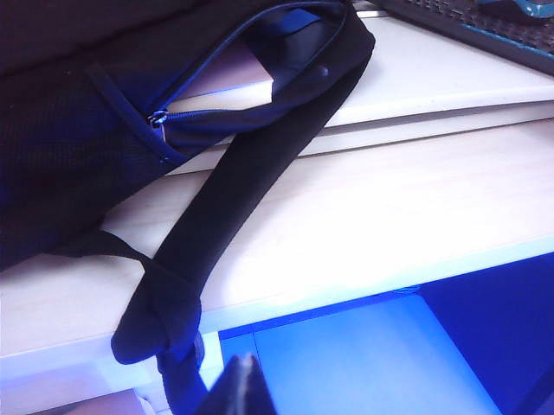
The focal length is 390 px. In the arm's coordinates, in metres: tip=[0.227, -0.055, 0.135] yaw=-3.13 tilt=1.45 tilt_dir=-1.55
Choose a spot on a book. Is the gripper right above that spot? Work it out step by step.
Book: pixel (227, 73)
Where the gripper would land: below the image
Gap right in the image: about -0.041 m
Gap up in the image: about 0.268 m
Image right, in the arm's axes = (cos(yaw), sin(yaw)) = (cos(-3.13), sin(-3.13)) = (-1.000, -0.012)
Image up, in the arm's axes = (-sin(yaw), cos(yaw)) = (0.012, -1.000)
Move = gap right * image right + gap up * image up = -0.041 * (-1.000, -0.012) + 0.268 * (0.012, -1.000) = (0.044, -0.268) m
Target = tip + move = (0.227, -0.055) + (0.044, -0.268) = (0.271, -0.323) m
Length of the move = sqrt(0.044^2 + (-0.268)^2) = 0.272 m
Lined up (within 0.02 m)? 0.272 >= 0.02, so no
